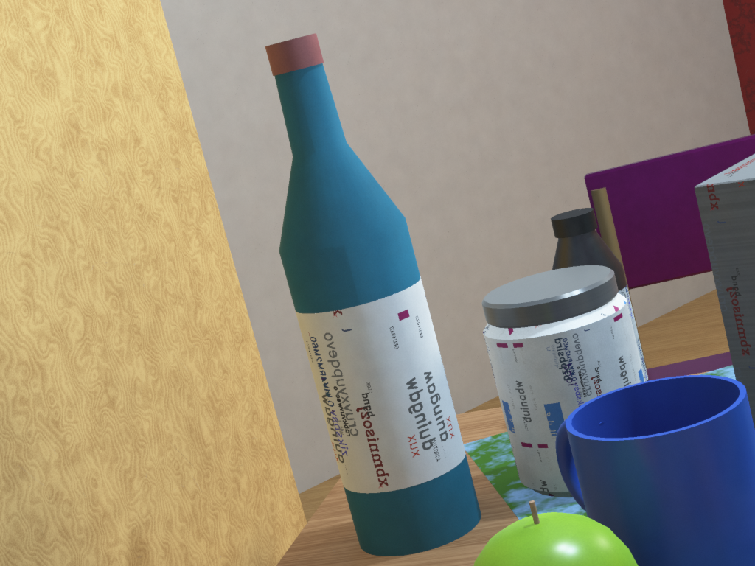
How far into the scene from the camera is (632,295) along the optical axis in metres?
4.679

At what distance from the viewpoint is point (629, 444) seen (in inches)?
24.53

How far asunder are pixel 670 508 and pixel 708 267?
194.2cm

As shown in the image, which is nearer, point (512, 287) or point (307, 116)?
point (307, 116)

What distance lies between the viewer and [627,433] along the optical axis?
70.4 cm

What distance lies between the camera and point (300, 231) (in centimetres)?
76.2

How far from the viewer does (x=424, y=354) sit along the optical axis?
0.777m

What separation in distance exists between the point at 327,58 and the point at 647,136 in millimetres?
1355

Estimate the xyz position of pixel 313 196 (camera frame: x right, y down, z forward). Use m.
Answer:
(-0.036, -0.049, 0.760)

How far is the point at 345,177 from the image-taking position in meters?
0.762

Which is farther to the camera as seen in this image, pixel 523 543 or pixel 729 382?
pixel 729 382

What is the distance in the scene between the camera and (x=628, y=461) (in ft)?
2.053

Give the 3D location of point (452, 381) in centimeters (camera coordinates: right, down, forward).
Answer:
(23.2, 30.5, 420.0)

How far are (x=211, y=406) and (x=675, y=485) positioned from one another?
435 millimetres

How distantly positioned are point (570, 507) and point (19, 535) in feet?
1.021

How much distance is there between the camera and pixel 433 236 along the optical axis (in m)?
4.159

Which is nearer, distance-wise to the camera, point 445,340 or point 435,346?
point 435,346
